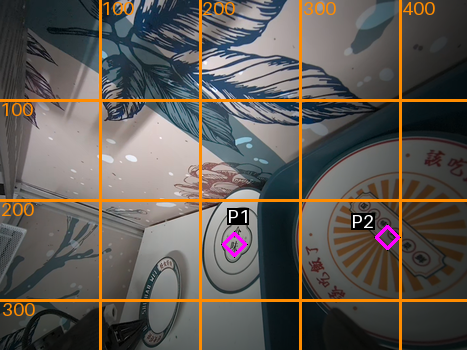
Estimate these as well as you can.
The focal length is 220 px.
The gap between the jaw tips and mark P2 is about 7.7in.
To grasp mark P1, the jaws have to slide right.
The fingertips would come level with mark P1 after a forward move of 10.5in.
